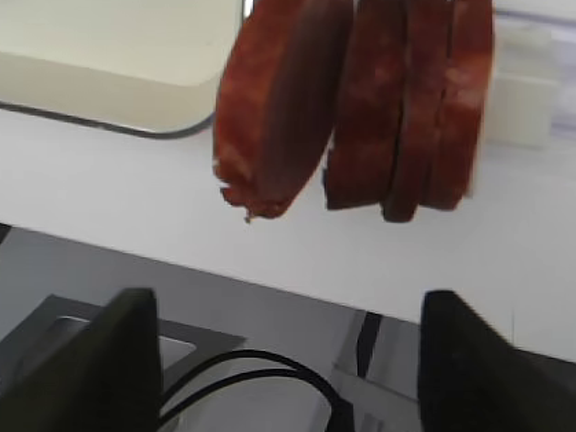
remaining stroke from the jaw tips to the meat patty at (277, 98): 5 cm
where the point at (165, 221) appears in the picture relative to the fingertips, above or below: Above
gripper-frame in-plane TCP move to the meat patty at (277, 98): Left by 0 cm / up by 3 cm
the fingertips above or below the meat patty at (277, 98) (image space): Below
